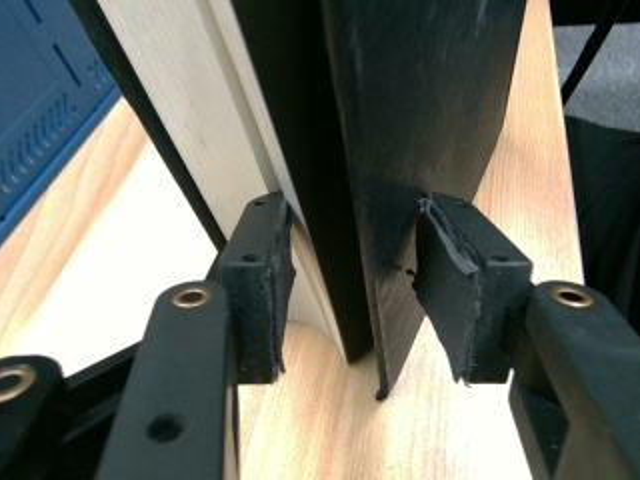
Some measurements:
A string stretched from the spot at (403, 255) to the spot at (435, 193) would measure two centimetres.
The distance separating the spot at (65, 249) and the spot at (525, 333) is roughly twenty centimetres.
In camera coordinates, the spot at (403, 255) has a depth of eleven centimetres.
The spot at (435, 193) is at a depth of eleven centimetres.
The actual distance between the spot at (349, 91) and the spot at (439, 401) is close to twelve centimetres.
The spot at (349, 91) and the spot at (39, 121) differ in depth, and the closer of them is the spot at (349, 91).
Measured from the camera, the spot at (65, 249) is twenty centimetres away.
